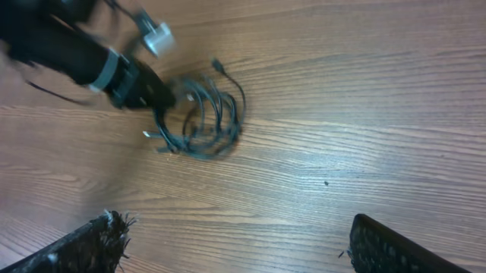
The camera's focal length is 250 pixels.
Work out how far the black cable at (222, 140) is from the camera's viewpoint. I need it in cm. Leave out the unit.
45.7

